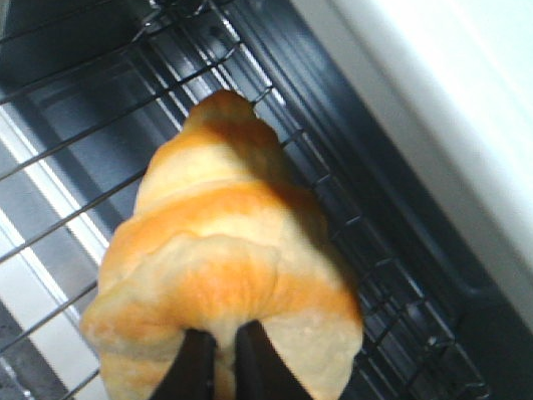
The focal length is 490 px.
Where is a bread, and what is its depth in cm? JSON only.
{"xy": [222, 247], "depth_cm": 11.8}
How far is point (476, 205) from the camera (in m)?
0.084
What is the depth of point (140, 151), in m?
0.245
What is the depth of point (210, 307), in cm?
11.0
